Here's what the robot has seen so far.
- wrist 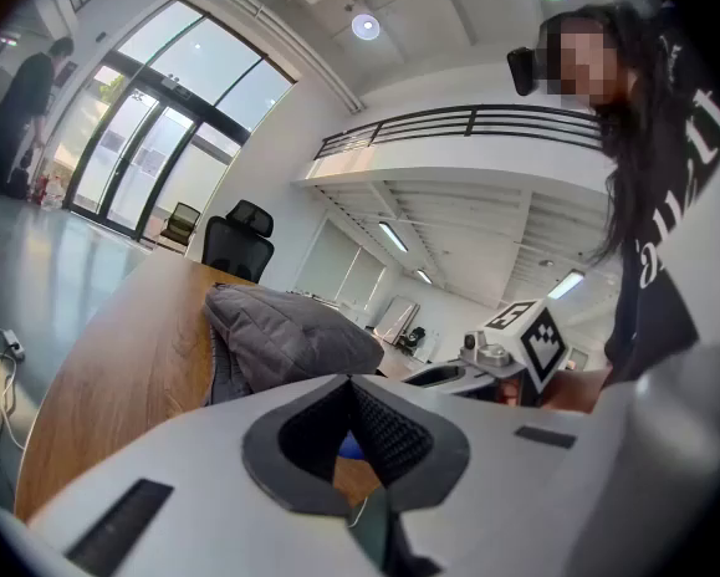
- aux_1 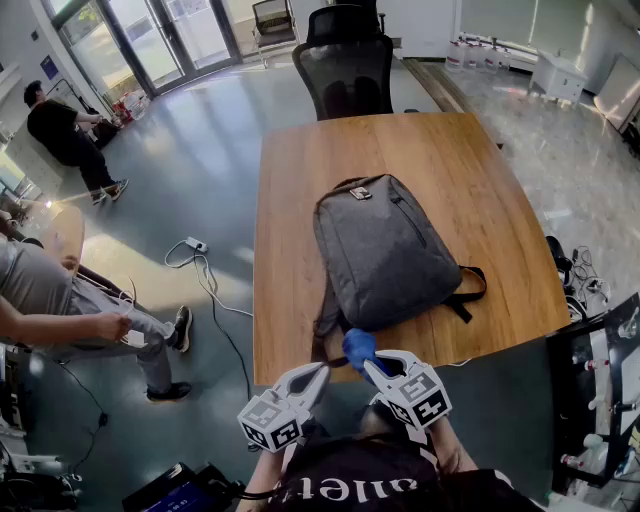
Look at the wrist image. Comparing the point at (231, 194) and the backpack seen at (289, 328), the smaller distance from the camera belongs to the backpack seen at (289, 328).
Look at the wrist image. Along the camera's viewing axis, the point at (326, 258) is 4.74 m out.
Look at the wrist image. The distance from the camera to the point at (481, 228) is 2.53 m.
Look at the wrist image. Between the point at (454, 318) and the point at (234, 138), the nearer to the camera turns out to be the point at (234, 138).
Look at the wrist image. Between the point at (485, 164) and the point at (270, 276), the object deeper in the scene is the point at (270, 276).
